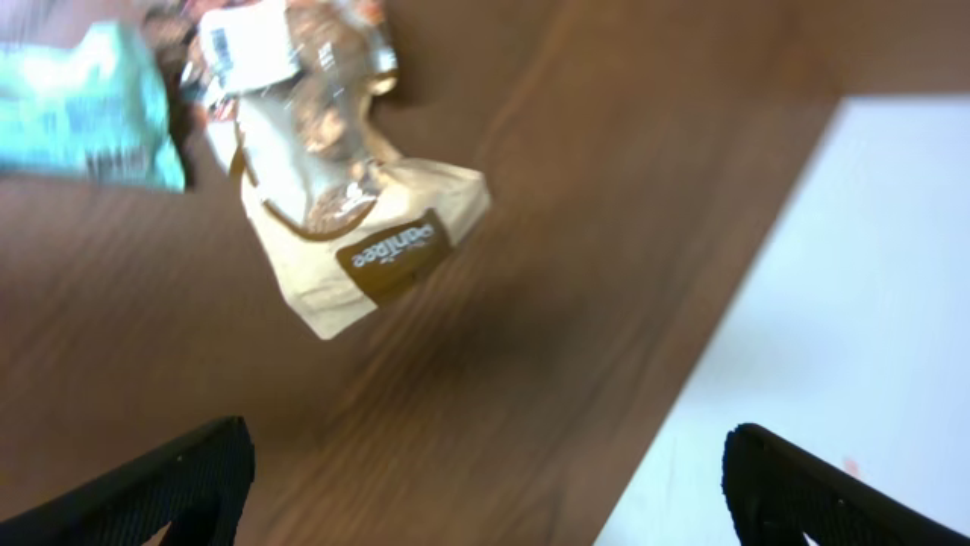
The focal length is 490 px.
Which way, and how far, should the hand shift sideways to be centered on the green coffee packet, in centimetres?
18.6 centimetres left

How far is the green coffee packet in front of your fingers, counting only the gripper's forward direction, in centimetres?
about 16.6 centimetres

